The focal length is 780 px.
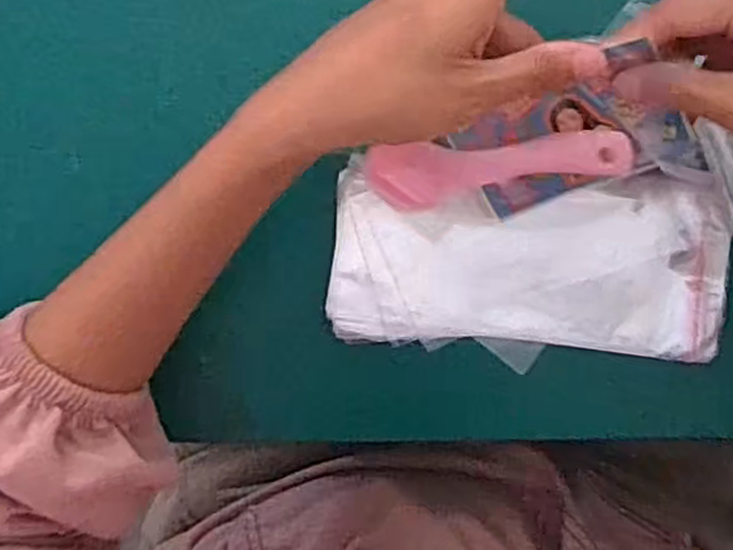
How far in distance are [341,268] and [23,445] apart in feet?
0.44

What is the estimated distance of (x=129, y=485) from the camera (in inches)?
12.31

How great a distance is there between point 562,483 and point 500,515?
0.153 feet

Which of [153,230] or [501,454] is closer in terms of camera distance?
[153,230]

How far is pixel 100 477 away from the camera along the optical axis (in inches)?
11.99

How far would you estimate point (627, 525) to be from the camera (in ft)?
1.56

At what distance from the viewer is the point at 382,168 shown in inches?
13.48

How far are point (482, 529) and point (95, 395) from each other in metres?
0.23

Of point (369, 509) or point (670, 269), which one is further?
point (369, 509)

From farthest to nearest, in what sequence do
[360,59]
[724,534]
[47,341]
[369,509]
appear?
[724,534] > [369,509] > [47,341] > [360,59]

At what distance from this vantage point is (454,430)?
524 mm

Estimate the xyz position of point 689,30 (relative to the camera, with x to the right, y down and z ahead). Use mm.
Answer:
(117, -89, 262)

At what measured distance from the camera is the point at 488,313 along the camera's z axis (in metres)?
0.36

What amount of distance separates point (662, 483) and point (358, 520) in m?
0.22

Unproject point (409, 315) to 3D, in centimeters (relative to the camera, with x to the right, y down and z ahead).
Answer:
(2.1, 1.8, 35.7)

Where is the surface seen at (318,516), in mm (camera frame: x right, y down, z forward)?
(-23, 133, 453)

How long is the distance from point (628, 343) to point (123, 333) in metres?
0.22

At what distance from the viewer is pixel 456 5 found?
0.874ft

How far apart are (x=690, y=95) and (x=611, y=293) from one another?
118mm

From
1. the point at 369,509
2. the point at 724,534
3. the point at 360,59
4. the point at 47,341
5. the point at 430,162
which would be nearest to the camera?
the point at 360,59

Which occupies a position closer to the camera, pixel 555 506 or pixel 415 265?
pixel 415 265

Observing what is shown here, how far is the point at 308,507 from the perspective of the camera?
18.02 inches

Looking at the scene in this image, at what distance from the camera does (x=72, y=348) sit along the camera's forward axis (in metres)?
0.30
